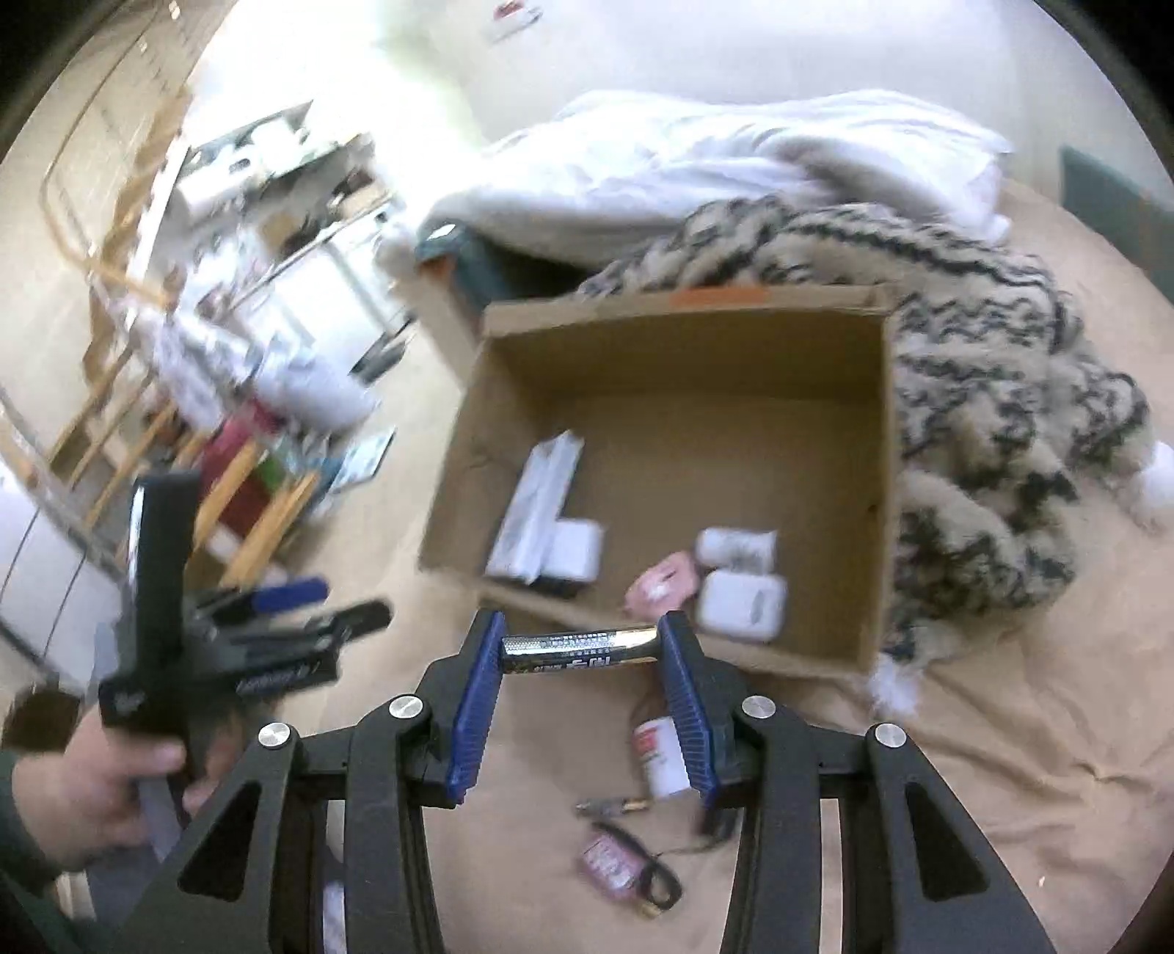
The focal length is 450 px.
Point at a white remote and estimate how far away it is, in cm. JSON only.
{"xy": [535, 505], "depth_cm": 33.3}
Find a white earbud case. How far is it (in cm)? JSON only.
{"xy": [742, 605], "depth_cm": 26.2}
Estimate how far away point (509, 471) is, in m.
0.366
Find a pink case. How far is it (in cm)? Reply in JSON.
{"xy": [660, 583], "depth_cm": 29.5}
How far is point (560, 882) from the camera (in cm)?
20.5
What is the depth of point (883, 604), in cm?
15.8
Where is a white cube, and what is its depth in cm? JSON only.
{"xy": [577, 551], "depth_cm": 32.6}
